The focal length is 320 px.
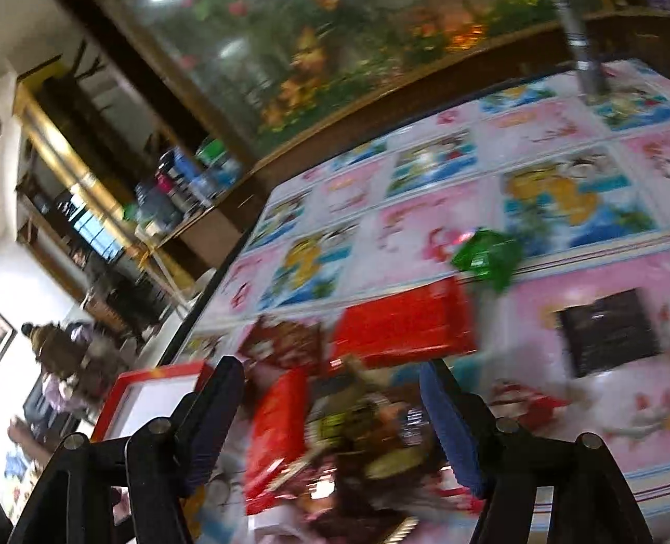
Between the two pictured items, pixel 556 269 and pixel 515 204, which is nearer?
pixel 556 269

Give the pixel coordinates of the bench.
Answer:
(607,389)

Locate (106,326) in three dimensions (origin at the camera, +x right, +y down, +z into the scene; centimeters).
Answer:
(-312.8, 72.4, 352.0)

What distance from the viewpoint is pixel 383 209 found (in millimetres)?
361

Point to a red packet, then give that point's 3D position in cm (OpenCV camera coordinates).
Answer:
[404, 324], at (4.5, 3.4, 20.3)

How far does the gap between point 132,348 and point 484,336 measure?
4025mm

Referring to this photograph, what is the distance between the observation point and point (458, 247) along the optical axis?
0.798 ft

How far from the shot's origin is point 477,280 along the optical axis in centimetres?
20.9

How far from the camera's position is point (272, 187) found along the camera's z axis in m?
1.477

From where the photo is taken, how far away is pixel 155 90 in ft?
4.234

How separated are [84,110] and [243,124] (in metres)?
1.440

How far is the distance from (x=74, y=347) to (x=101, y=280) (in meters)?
0.788

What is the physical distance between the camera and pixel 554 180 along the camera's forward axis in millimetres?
223

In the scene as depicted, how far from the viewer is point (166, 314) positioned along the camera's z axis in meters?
3.263

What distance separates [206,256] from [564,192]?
1.792 meters

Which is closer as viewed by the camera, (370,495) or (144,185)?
(370,495)

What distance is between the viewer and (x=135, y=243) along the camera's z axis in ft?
6.456

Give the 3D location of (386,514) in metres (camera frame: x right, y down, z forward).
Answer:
(0.027, 0.122, 0.126)

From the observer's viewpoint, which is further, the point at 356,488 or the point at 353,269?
the point at 353,269
